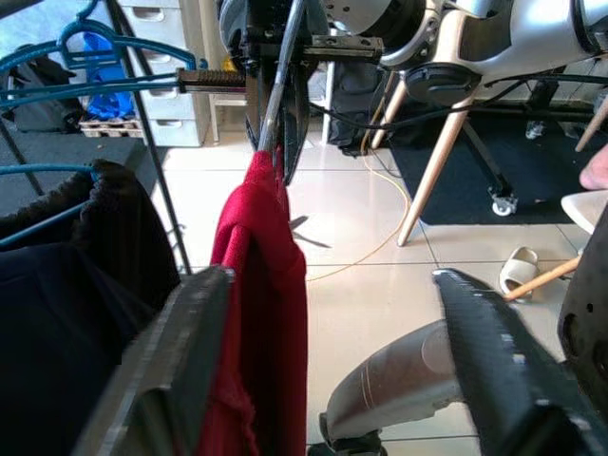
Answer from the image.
[request] I'd like the distance from the camera to point x=182, y=345. Report lengths in metres. Format: JSON
[reply] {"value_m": 0.071}
[request] I'm trying to figure out if point x=503, y=361 or point x=366, y=408 is closer to the camera. Which? Format: JSON
[reply] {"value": "point x=503, y=361"}
[request] Tell me the distance from the viewpoint to point x=462, y=306. Report lengths in metres. Format: JSON
[reply] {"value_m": 0.093}
[request] Point x=515, y=351 — depth, in metres? Format: JSON
[reply] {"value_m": 0.072}
[request] Under 0.24 m from the camera, point x=449, y=335? Format: JSON
[reply] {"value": true}
